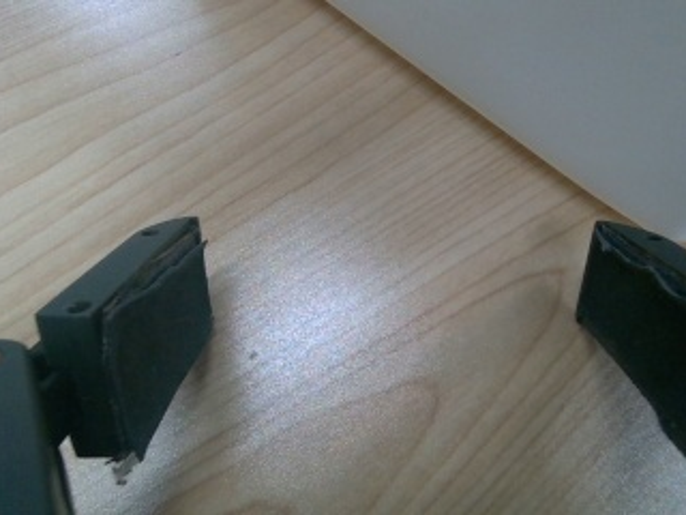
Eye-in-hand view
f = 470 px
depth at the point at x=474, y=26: 138 millimeters
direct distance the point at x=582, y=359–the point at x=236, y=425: 100 millimeters
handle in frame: nope
